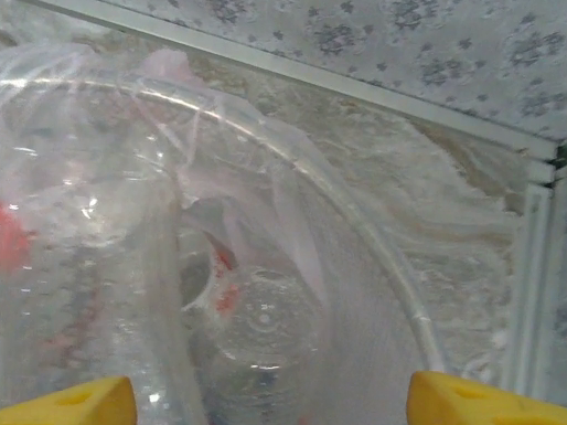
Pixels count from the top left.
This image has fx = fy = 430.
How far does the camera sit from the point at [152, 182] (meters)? 0.160 meters
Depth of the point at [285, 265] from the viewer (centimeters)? 20.5 centimeters
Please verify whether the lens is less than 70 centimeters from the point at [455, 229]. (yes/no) yes
